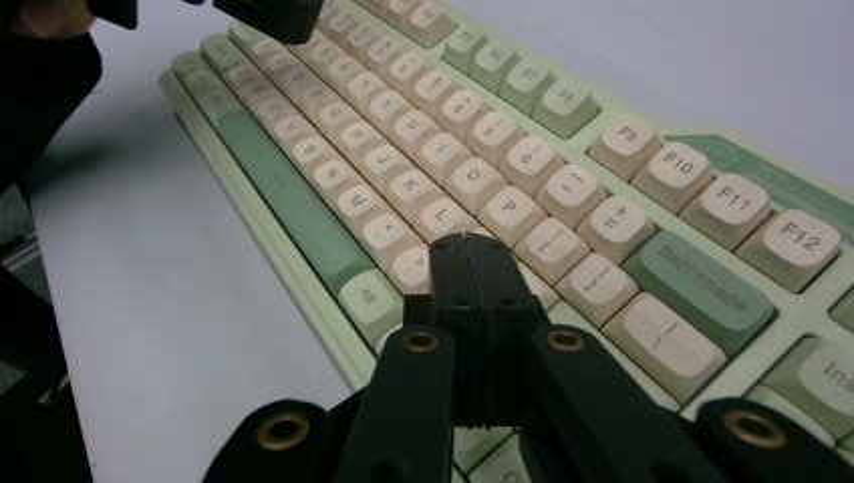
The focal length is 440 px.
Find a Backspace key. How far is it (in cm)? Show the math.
Pixel: (699, 278)
Edge pixels: (680, 313), (719, 264)
Size in the image = √((719 − 680)² + (313 − 264)²) = 63 px
Physical size ≈ 1.8 cm
Distance = focal length × physical size / size in the image = 440 × 1.8 / 63 = 12.6 cm
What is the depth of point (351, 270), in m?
0.152
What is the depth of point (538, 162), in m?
0.153
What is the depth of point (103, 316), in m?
0.194
